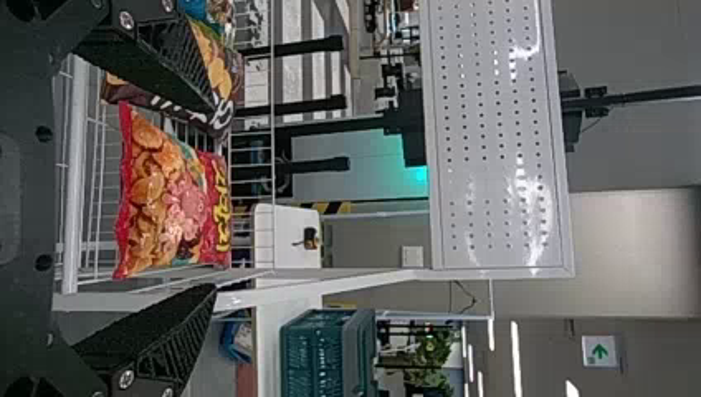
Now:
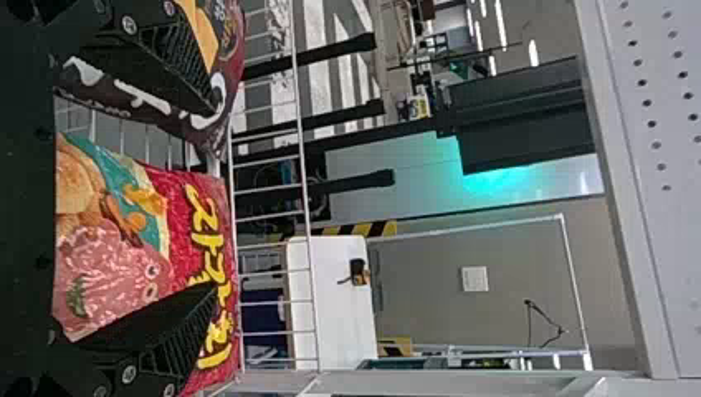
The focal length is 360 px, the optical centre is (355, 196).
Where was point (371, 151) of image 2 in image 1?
[330, 140]
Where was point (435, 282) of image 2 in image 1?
[379, 257]
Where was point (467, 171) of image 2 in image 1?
[408, 164]
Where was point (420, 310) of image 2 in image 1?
hidden
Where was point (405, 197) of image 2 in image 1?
[358, 182]
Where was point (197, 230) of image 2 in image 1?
[217, 183]
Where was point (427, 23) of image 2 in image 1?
[404, 14]
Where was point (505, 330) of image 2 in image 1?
[433, 300]
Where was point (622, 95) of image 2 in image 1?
[438, 133]
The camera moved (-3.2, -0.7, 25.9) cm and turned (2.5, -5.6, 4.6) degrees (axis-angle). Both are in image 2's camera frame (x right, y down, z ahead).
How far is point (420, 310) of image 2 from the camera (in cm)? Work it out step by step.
In image 1: hidden, so can't triangulate
Depth by eye ≈ 188.8 cm
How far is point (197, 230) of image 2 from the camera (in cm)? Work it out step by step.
In image 1: (217, 183)
Lens distortion: small
Corrected for the turn = (217, 183) rotated by (-2.5, 5.6, -4.6) degrees = (256, 208)
Shift in x = 256 - 197 = 59 px
Pixels from centre = 256 - 355 = -99 px
Depth = (focal length · move right - pixels from centre · move ahead) / shift = (360 · (-3.2) - (-99) · 25.9) / 59 = (-1152 - (-2564.1)) / 59 = 1412.1 / 59 = 23.9 cm
